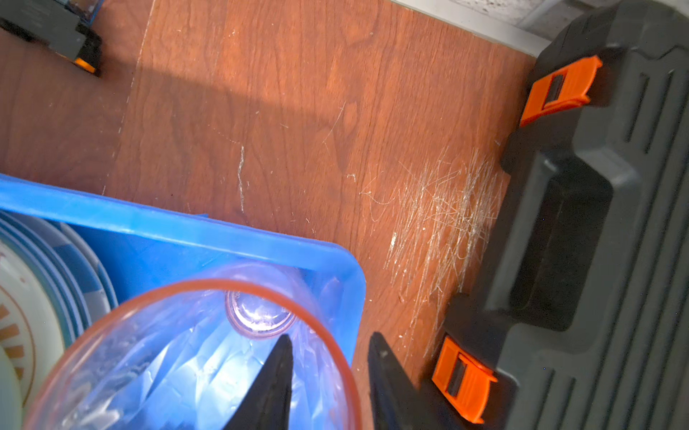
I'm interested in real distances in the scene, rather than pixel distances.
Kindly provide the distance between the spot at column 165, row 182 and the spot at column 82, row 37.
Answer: As the crow flies, the spot at column 165, row 182 to the spot at column 82, row 37 is 10.7 cm.
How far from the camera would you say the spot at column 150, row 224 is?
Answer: The range from the camera to the spot at column 150, row 224 is 10.6 cm.
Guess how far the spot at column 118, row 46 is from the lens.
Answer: The picture puts the spot at column 118, row 46 at a depth of 19.4 cm.
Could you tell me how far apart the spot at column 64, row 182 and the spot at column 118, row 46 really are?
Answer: Measured in 3D, the distance from the spot at column 64, row 182 to the spot at column 118, row 46 is 11.1 cm.
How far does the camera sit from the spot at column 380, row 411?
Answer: Measured from the camera, the spot at column 380, row 411 is 7.6 cm away.
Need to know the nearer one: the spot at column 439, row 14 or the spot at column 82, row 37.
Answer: Checking the spot at column 439, row 14 against the spot at column 82, row 37, the one with less depth is the spot at column 82, row 37.
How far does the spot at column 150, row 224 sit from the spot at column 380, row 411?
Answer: The distance separating the spot at column 380, row 411 and the spot at column 150, row 224 is roughly 11.3 cm.
